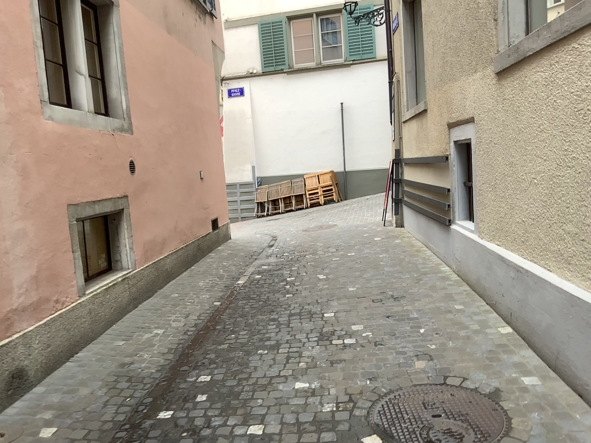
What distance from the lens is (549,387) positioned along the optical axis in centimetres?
283

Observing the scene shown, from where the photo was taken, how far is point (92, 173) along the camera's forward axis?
172 inches

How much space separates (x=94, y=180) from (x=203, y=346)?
1770 mm

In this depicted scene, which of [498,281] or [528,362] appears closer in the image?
[528,362]

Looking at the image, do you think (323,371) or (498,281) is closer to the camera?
(323,371)

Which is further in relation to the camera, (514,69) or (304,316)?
(304,316)

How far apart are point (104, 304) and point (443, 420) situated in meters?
3.15

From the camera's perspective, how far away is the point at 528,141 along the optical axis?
10.9 feet

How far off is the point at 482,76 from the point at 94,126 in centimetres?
346

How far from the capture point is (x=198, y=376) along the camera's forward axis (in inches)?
138

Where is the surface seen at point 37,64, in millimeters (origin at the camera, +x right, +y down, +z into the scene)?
(-1875, -1163, 3637)

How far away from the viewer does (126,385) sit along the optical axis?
11.3ft

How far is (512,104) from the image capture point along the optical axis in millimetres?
3557

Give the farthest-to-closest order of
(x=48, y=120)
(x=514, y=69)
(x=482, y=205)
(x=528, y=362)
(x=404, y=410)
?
1. (x=482, y=205)
2. (x=48, y=120)
3. (x=514, y=69)
4. (x=528, y=362)
5. (x=404, y=410)

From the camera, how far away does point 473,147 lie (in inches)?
180

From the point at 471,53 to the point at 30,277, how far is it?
4.04 m

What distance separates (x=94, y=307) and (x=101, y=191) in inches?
41.0

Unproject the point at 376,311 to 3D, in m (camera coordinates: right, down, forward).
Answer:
(0.79, 0.82, 4.51)

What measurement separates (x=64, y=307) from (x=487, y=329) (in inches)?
129

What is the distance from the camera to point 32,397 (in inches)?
128

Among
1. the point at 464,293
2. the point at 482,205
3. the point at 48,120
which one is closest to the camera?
the point at 48,120

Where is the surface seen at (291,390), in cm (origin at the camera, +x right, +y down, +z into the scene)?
(0, 108, 315)

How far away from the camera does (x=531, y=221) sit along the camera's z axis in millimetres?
3342
